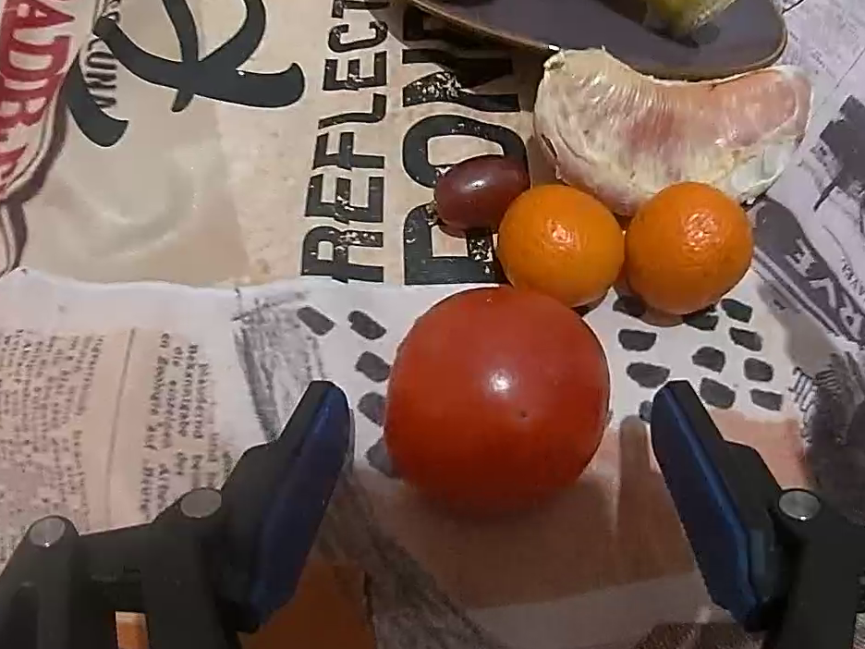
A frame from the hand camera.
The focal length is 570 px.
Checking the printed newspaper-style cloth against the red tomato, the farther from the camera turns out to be the printed newspaper-style cloth.
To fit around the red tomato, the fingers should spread 4.4 centimetres.
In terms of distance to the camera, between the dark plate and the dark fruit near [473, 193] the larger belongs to the dark plate.
